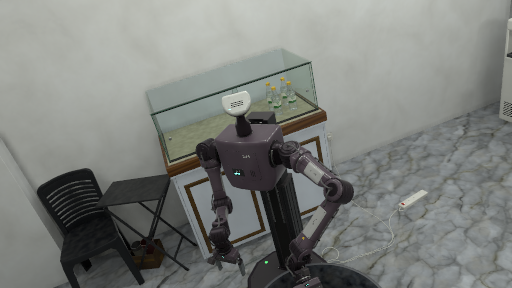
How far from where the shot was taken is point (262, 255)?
2.82 meters

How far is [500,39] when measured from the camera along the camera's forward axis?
3.69 meters

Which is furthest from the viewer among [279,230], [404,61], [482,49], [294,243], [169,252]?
[482,49]

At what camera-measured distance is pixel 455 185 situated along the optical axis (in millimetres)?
3018

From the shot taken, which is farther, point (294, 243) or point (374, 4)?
point (374, 4)

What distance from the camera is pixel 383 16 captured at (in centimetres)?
318.3

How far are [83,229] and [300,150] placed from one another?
207.3cm

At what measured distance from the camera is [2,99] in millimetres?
2525

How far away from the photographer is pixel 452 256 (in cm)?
244.1

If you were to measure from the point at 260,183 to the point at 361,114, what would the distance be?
2066 mm

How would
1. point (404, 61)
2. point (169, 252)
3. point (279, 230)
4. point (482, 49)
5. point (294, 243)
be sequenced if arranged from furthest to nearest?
point (482, 49) > point (404, 61) > point (169, 252) > point (279, 230) > point (294, 243)

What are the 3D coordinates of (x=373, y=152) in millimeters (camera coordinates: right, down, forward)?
(1154, 83, 3688)

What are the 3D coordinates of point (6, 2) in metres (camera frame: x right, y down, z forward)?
(-1.543, -0.875, 2.323)

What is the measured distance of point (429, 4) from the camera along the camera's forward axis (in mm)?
3278

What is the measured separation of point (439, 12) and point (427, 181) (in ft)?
4.96

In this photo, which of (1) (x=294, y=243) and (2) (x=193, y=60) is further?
(2) (x=193, y=60)

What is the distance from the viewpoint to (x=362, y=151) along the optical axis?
369.2cm

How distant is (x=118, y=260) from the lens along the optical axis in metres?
3.14

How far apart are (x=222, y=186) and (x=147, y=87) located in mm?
1283

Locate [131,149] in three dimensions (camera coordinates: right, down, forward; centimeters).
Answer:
(-97.6, 4.3, 294.4)

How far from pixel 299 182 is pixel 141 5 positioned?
1.69 meters

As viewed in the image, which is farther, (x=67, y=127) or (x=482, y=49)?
(x=482, y=49)

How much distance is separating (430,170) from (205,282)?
2099mm
